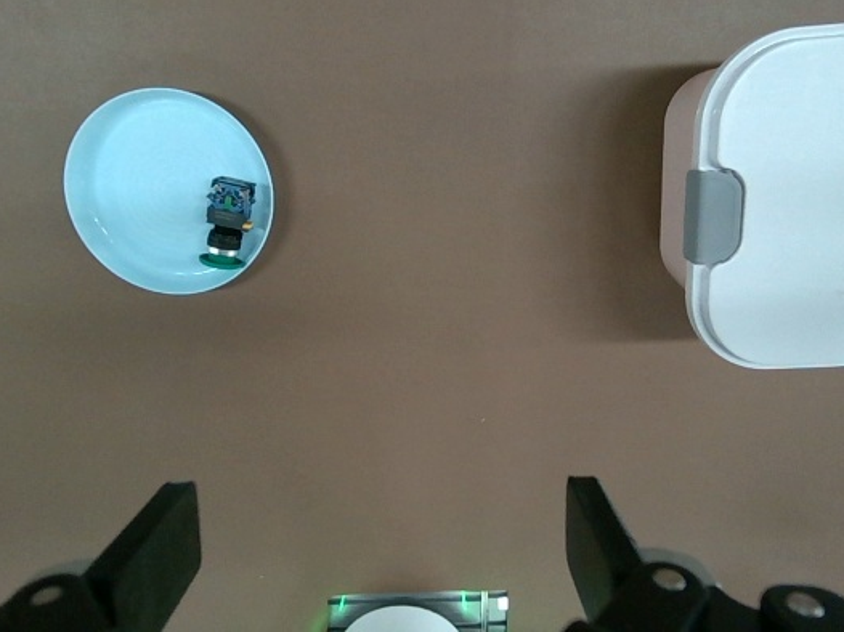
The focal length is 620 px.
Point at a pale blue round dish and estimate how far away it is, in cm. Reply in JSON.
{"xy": [148, 151], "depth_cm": 55.3}
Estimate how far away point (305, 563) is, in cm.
66.9
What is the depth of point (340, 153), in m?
0.556
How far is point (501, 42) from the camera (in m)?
0.531
